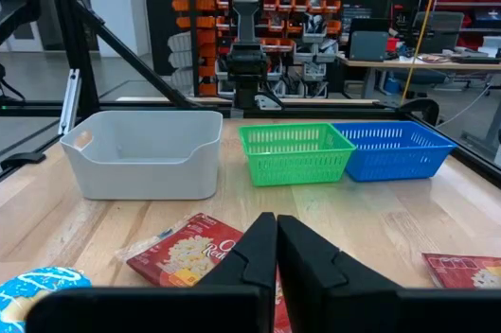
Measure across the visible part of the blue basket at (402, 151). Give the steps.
True size ≈ 14.1 cm
Edges: (353, 152), (450, 149)
Apparent size = √((450 − 353)² + (152 − 149)²) = 97 px
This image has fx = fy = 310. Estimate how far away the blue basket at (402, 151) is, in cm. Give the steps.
Depth = focal length × true size / apparent size = 310 × 14.1 / 97 = 45.1 cm
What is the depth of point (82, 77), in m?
0.666
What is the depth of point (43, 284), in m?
0.240
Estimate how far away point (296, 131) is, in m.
0.504
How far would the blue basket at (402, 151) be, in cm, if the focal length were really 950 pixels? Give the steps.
Depth = focal length × true size / apparent size = 950 × 14.1 / 97 = 138.1 cm
